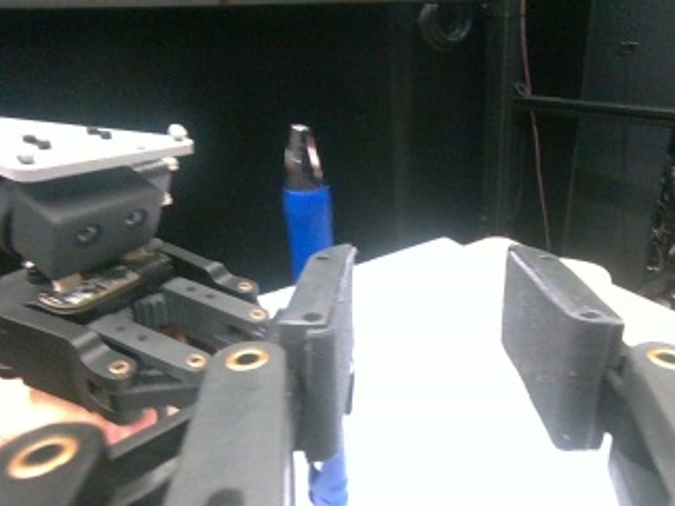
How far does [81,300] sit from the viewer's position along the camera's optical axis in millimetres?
166

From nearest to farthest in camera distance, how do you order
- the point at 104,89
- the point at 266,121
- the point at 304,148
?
1. the point at 304,148
2. the point at 104,89
3. the point at 266,121

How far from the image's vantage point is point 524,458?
11.77 inches

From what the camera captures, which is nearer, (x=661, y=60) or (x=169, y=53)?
(x=169, y=53)

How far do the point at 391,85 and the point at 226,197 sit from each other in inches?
20.50

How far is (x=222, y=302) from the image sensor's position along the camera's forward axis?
0.18m

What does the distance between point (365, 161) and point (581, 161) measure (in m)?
0.69

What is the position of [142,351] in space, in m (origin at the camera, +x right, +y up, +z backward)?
(-0.062, -0.032, -0.153)

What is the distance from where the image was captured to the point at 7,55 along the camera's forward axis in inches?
31.86

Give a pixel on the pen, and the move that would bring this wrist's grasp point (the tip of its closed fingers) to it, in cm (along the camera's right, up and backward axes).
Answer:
(306, 211), offset (-2.7, 1.7, -1.2)

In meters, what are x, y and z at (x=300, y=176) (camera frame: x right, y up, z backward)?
(-0.009, 0.020, -0.121)

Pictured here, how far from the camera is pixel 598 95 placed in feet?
4.12

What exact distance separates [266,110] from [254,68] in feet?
0.30

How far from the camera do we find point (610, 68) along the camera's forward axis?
4.039 feet

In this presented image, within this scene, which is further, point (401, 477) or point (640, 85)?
point (640, 85)

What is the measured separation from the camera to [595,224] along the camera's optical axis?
1412 millimetres

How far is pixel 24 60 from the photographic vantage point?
32.28 inches

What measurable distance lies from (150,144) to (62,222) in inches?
1.58
